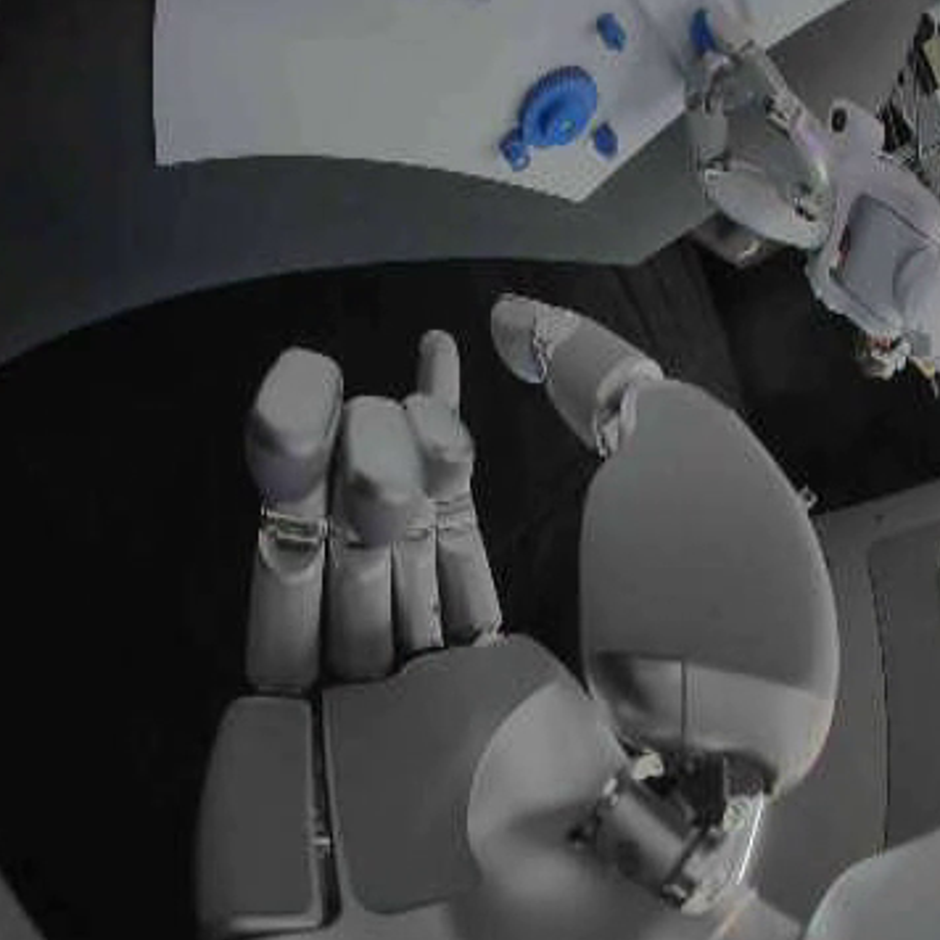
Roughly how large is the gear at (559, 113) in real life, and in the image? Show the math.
Actual size ≈ 4.5 cm
Edges: (559, 69), (559, 143)
Size in the image = 143 - 69 = 74 px
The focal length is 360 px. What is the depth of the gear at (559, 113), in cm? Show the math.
Distance from the camera = focal length * actual size / size in the image = 360 * 4.5 / 74 = 21.9 cm
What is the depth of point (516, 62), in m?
0.173
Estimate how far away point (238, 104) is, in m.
0.116
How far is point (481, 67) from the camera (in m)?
0.169
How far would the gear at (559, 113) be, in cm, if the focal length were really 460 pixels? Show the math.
Distance from the camera = focal length * actual size / size in the image = 460 * 4.5 / 74 = 28.0 cm
